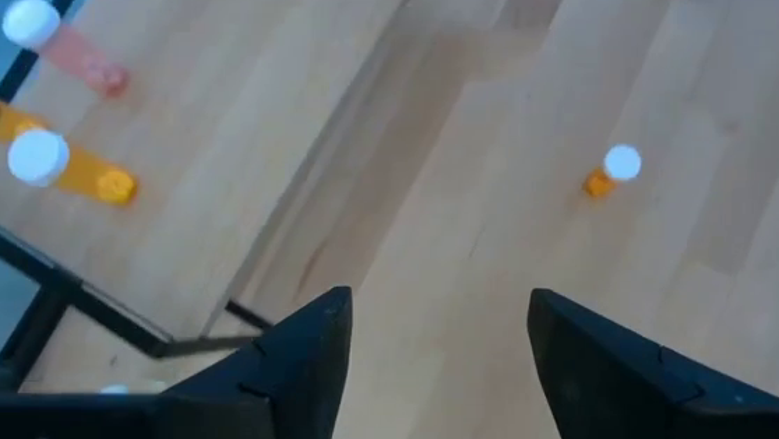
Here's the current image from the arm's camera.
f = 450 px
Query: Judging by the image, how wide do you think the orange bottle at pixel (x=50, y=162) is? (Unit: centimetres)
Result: roughly 2.3 centimetres
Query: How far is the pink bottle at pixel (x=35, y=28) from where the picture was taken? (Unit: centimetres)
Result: roughly 23.2 centimetres
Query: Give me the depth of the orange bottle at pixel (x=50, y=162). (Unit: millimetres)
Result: roughly 219 millimetres
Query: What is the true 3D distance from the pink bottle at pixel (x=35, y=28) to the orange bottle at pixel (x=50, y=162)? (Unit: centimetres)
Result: roughly 7.5 centimetres
